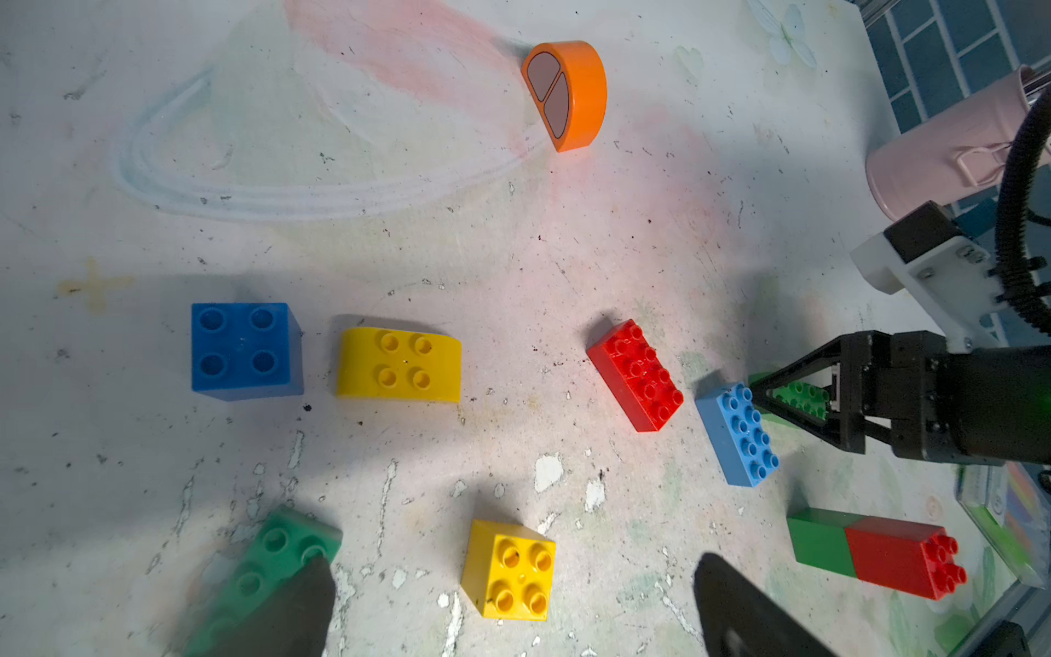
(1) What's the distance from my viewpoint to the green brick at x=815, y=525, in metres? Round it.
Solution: 0.27
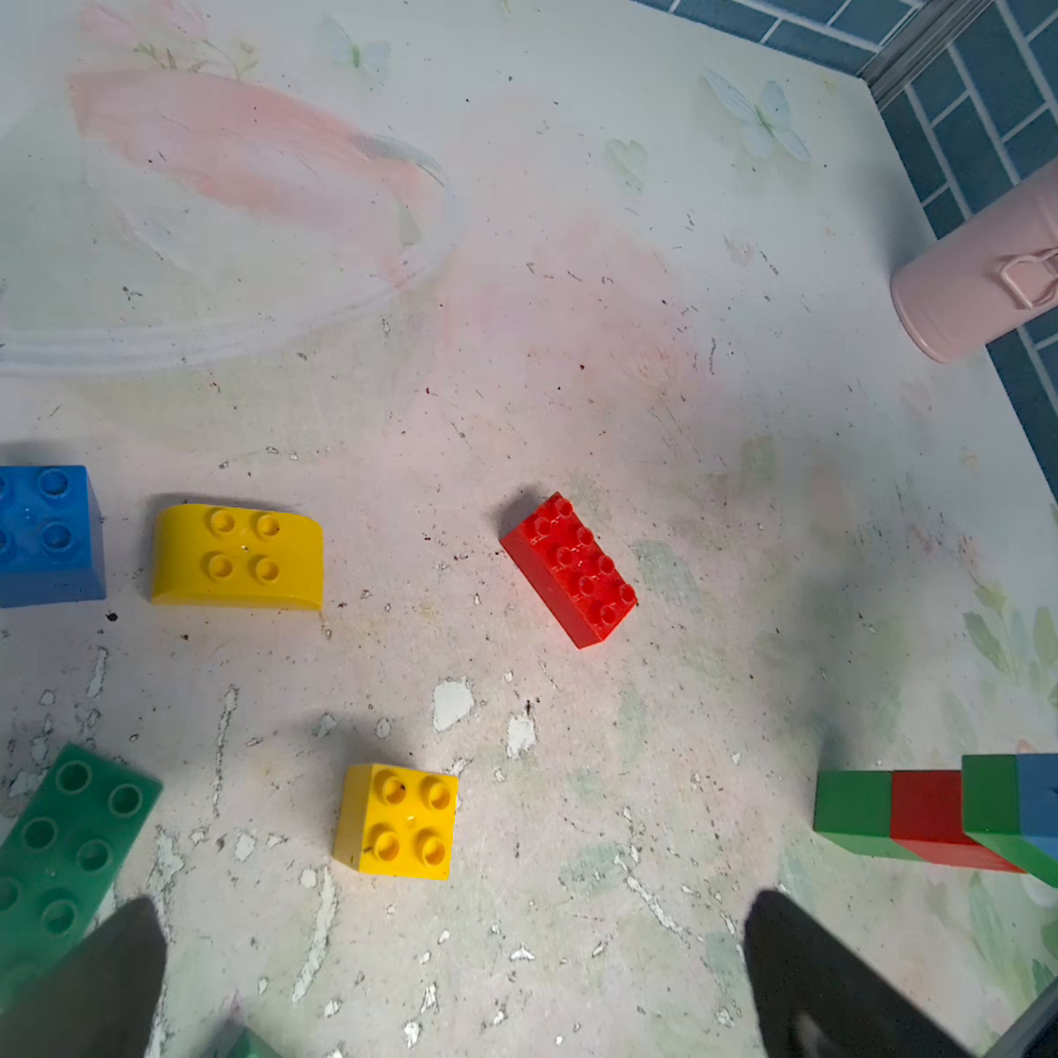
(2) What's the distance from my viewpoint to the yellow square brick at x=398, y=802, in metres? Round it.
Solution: 0.20
